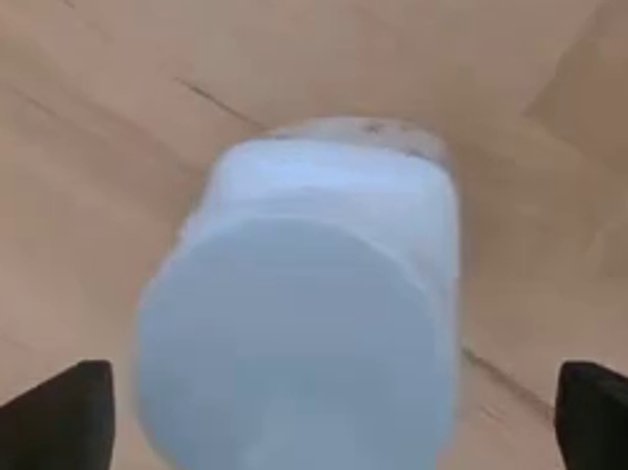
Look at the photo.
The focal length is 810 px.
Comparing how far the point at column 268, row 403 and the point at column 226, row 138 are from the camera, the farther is the point at column 226, row 138.
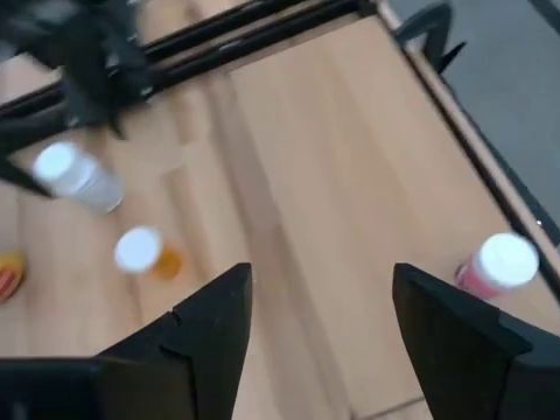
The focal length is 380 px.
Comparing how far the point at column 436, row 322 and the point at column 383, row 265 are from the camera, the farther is the point at column 383, row 265.
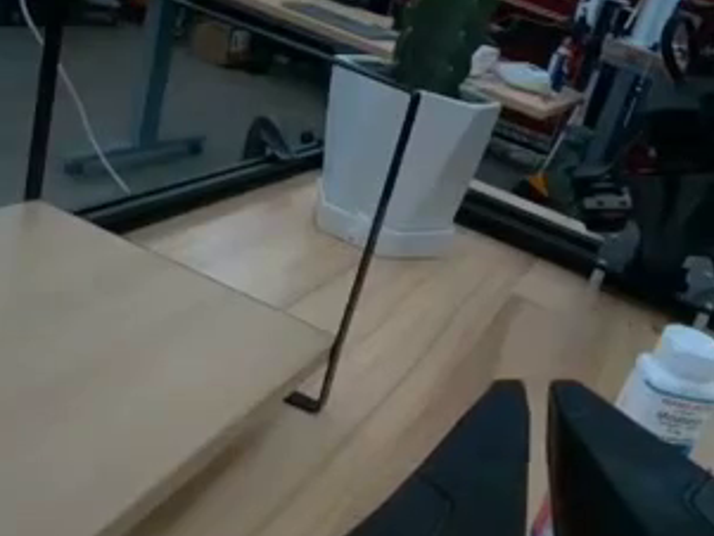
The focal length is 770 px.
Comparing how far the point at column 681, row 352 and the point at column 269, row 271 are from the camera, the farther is the point at column 269, row 271.
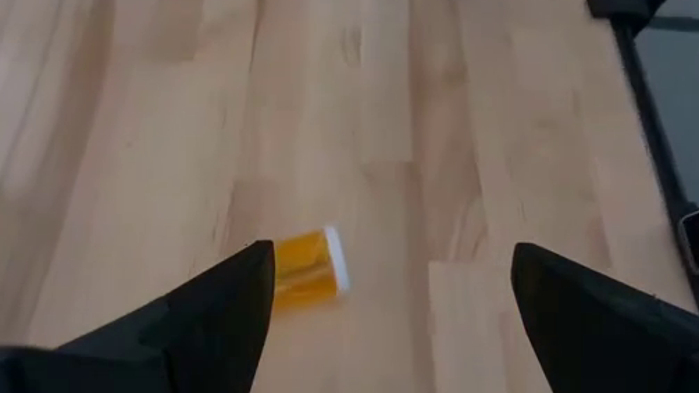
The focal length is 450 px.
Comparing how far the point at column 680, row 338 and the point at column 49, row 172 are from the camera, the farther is the point at column 49, row 172.
